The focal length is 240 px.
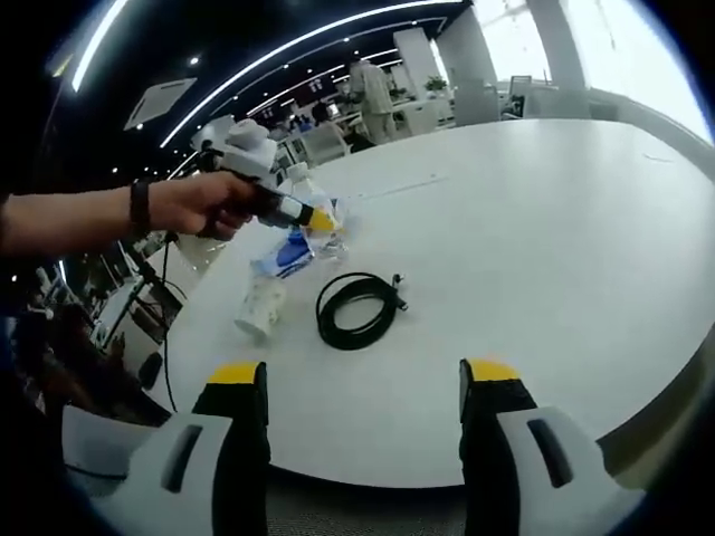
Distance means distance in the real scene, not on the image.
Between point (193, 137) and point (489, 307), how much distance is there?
6.49 metres

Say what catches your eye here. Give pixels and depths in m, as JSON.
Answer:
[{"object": "large white round table", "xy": [536, 223], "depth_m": 0.300}]

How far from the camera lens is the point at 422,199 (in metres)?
0.48

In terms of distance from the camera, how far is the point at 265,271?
458 mm

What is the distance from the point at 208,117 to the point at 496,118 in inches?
226.54

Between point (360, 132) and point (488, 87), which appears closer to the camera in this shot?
point (488, 87)

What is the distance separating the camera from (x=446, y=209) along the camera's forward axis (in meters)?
0.42

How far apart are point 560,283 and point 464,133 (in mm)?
863

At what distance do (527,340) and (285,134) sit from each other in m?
3.85

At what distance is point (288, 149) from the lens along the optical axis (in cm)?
333.5

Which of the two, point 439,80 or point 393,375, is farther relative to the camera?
point 439,80

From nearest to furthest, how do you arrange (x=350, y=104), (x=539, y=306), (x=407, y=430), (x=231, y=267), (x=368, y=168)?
(x=407, y=430), (x=539, y=306), (x=231, y=267), (x=368, y=168), (x=350, y=104)

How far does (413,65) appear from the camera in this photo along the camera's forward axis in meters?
3.71

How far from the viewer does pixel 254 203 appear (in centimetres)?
25.3

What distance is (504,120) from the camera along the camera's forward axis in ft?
5.06

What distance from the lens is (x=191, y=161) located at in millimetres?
4253

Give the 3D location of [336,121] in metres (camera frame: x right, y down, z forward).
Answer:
(-0.276, -1.584, 2.252)

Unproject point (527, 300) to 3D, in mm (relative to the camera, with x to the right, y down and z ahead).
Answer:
(191, 42, 220)
